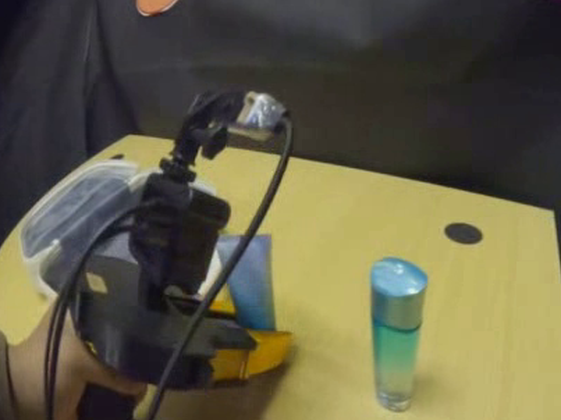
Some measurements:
<question>Could you estimate how far the bottle located at (397, 331) is from the camera?</question>
<answer>32.0 cm</answer>
<question>Of the two, pixel (288, 199) and pixel (556, 29), which is closest to the camera?</question>
<answer>pixel (556, 29)</answer>
<question>does pixel (446, 182) sit further than 200 cm away from the lens
Yes or no?</question>
<answer>no</answer>
<question>How far away from the viewer does pixel (348, 324) sit?</question>
<answer>50.4 cm</answer>
<question>delta depth pixel (338, 184) vs pixel (512, 388)?</question>
<answer>43.2 cm</answer>
